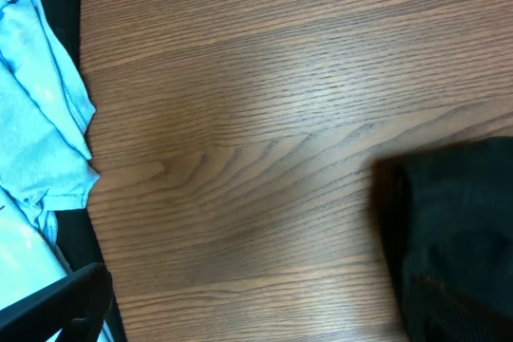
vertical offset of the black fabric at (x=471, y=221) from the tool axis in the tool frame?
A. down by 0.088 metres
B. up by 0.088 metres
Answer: A. down by 0.088 metres
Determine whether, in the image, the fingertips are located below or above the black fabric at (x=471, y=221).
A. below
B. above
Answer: A. below
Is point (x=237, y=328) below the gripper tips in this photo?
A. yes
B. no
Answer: A. yes
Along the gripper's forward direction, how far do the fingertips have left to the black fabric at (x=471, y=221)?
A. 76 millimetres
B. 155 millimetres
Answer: B. 155 millimetres
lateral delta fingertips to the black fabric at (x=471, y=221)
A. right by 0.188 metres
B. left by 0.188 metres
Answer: A. right by 0.188 metres
